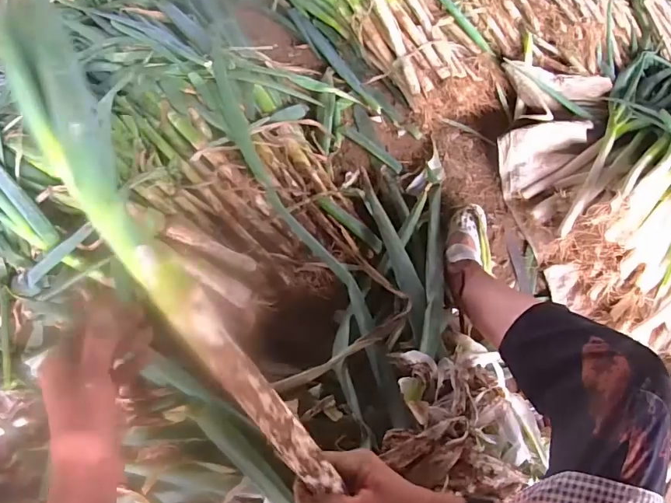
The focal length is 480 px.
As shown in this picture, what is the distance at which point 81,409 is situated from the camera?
265 mm

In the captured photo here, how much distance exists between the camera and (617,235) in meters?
0.816

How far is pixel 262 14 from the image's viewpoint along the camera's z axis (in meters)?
1.223

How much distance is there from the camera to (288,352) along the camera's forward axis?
73.6 cm

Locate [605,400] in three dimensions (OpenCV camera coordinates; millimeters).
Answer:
(305, 136, 446)

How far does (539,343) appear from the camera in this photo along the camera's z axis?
1.956ft

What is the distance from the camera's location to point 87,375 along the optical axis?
27.7cm

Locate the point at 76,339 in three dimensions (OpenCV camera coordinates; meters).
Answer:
(-0.179, 0.057, 0.293)

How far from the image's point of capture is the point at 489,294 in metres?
0.763

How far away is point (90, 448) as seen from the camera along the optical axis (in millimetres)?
257

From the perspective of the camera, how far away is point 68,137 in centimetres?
32.9
